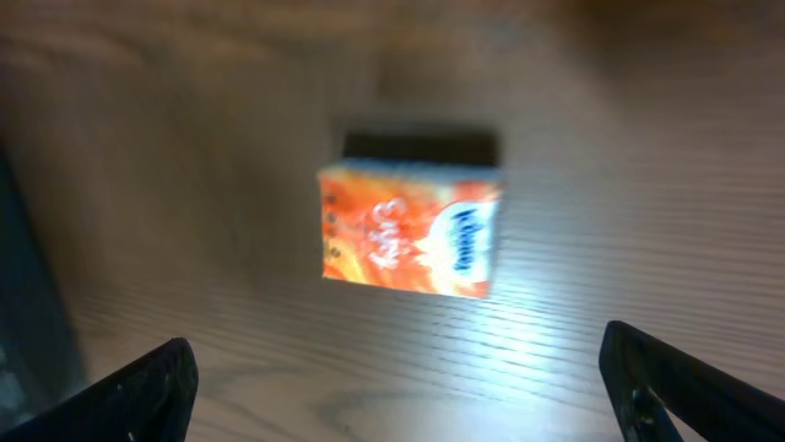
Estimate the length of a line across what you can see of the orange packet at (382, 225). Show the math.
Physical size ≈ 7.1 cm
Endpoints: (323, 222), (492, 233)
Apparent size = √((492 − 323)² + (233 − 222)²) = 169 px
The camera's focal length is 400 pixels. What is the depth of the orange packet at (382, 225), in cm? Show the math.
Distance = focal length × physical size ÷ apparent size = 400 × 7.1 ÷ 169 = 16.8 cm
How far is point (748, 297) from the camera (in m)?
0.167
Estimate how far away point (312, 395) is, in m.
0.263
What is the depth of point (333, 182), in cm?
16.7
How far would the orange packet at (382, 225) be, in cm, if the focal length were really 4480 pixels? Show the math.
Distance = focal length × physical size ÷ apparent size = 4480 × 7.1 ÷ 169 = 188.2 cm
